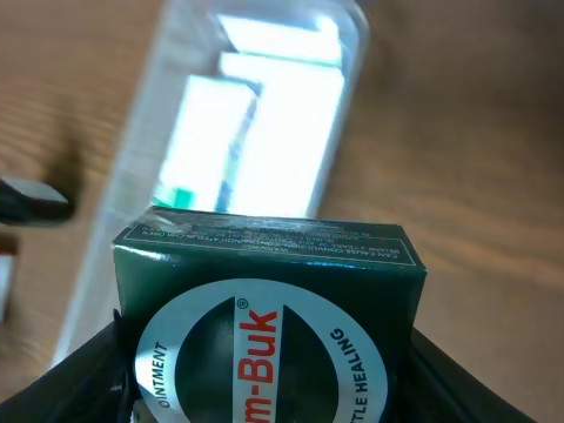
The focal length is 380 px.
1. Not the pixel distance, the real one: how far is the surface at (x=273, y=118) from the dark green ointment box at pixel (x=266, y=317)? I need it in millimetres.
238 mm.
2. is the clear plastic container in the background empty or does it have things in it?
it has some white things in it.
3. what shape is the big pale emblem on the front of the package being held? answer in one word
circle
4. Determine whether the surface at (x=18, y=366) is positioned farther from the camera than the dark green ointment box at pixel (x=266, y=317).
Yes.
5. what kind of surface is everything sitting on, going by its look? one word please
wood
